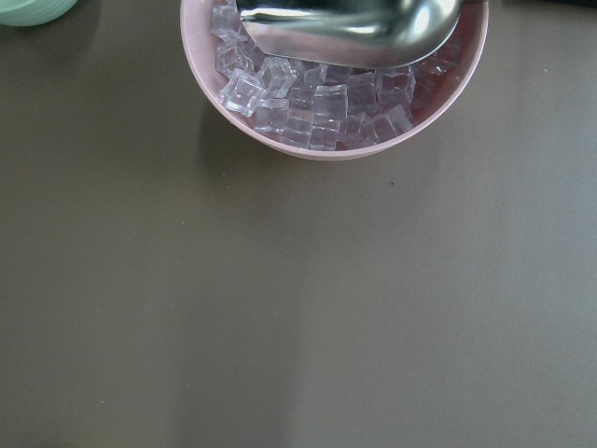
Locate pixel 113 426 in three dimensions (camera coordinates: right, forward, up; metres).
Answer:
(-0.151, 0.348, -0.165)

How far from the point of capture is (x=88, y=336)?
0.358 meters

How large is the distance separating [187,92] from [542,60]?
0.306m

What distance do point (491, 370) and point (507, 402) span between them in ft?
0.089

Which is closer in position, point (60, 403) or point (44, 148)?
point (60, 403)

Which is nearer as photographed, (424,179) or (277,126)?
(277,126)

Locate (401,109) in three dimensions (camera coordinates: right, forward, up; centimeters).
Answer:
(7.1, 30.0, 7.9)

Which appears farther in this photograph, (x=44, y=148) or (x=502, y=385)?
(x=44, y=148)

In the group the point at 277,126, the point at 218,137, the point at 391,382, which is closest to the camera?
the point at 277,126

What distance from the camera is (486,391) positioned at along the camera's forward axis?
33.6 cm

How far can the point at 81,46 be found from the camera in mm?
389

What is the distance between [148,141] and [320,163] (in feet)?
0.494

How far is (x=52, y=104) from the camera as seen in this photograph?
0.384 metres

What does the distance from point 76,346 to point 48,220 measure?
0.110 m

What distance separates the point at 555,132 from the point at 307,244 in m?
0.226

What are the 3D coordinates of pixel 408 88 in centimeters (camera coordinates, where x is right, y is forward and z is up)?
(7.6, 30.3, 9.5)

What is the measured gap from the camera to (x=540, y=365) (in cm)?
33.6

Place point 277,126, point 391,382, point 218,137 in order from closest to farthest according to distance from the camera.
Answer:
point 277,126, point 391,382, point 218,137

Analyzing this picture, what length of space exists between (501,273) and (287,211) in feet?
0.589

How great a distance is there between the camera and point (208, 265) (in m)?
0.360

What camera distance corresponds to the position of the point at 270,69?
1.026 feet

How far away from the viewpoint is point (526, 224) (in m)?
0.349

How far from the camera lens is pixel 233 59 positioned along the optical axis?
0.316m
